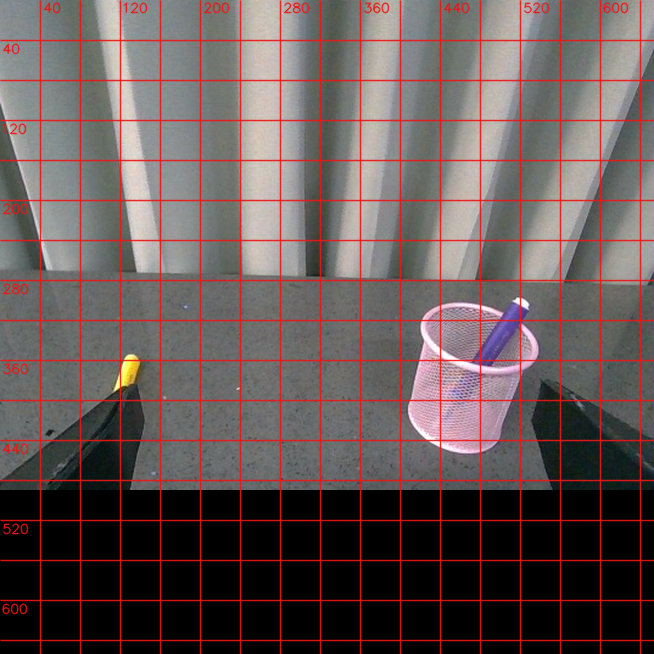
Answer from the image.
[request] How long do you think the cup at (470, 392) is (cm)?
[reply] I'd put the cup at (470, 392) at 12.7 cm.
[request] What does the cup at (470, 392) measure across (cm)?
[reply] It's about 7.7 cm across.
